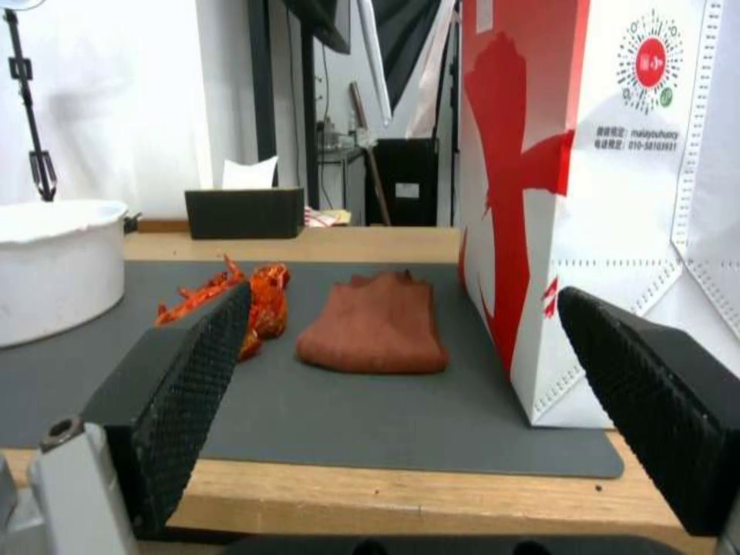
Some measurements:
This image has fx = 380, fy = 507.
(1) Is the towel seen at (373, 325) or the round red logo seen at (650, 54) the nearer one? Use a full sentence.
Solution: In this photo, of the towel seen at (373, 325) and the round red logo seen at (650, 54), the one closer to the camera is the round red logo.
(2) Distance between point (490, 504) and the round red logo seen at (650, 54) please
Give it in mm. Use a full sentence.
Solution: The segment joining point (490, 504) and the round red logo seen at (650, 54) has a length of 227 mm.
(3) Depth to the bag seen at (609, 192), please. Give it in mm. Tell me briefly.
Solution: The bag seen at (609, 192) sits 247 mm from the camera.
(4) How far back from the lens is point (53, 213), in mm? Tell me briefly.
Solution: From the lens, point (53, 213) is about 565 mm away.
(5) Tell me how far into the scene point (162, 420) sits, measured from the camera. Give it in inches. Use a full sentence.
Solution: Relative to the camera, point (162, 420) sits at a depth of 3 in.
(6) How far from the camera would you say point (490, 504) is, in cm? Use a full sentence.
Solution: Relative to the camera, point (490, 504) sits at a depth of 23 cm.
